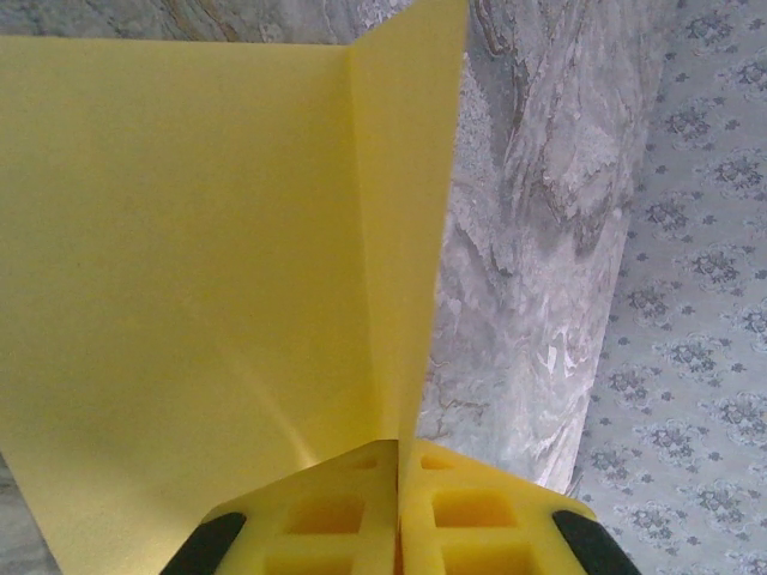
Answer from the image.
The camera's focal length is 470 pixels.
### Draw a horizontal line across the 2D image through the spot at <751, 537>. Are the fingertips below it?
no

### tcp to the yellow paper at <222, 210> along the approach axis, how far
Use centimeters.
3.2

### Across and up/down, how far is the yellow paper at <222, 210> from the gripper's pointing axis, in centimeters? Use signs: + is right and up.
(-3.9, 4.3)

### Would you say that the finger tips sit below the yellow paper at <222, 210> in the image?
yes

